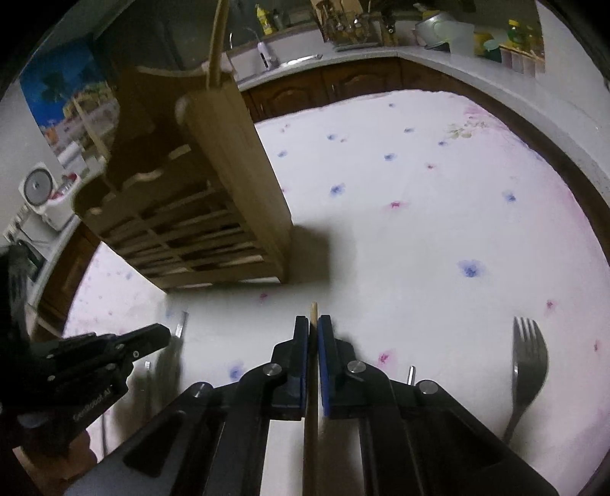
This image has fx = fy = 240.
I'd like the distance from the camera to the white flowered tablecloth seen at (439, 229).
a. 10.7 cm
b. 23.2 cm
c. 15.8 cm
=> c. 15.8 cm
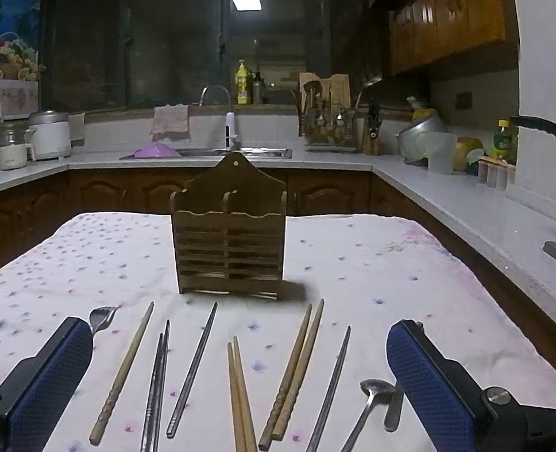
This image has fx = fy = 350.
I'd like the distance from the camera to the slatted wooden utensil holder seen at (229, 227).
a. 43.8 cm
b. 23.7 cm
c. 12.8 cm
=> a. 43.8 cm
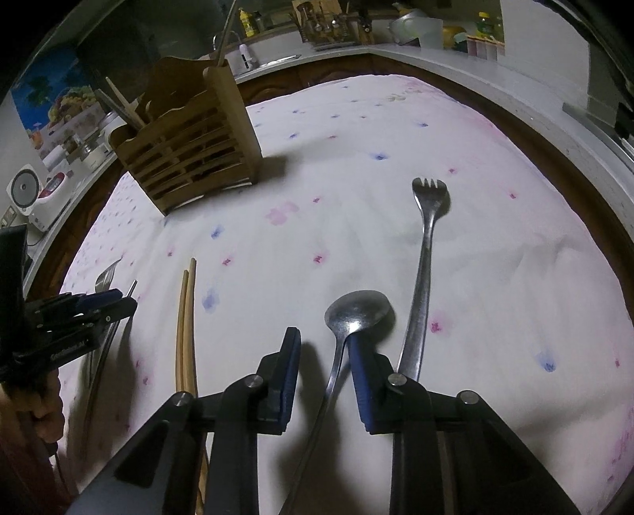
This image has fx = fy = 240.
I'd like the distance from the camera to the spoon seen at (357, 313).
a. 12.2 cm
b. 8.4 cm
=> a. 12.2 cm
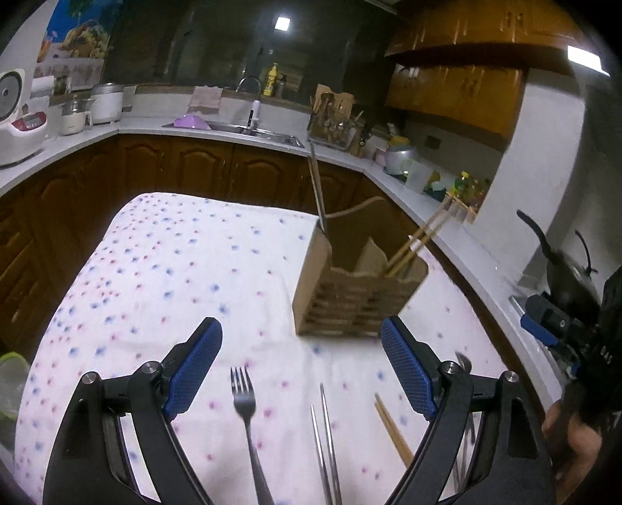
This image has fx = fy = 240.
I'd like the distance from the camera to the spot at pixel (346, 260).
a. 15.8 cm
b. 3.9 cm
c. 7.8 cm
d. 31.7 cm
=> d. 31.7 cm
